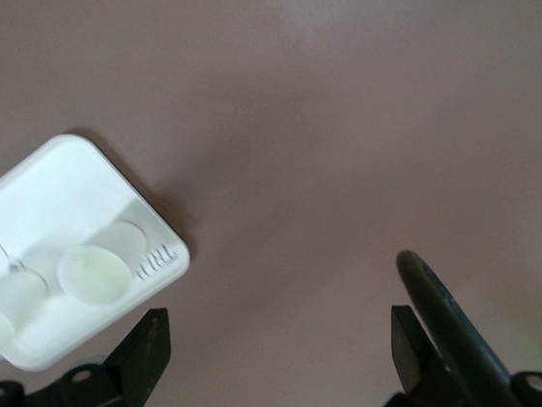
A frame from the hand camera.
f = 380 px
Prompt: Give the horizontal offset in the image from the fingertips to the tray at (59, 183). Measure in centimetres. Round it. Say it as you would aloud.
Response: twenty-eight centimetres left

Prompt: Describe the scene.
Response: A white tray with rounded corners sits at the left on a plain brownish surface, with pale, cup-like objects on it. Black gripper parts reach in from the bottom edge, and the rest of the surface is mostly empty.

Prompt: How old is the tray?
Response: Can't tell from the photo

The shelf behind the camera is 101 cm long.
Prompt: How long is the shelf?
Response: 101 cm

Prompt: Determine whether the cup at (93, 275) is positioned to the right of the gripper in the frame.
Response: no

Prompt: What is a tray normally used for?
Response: Holding or carrying things

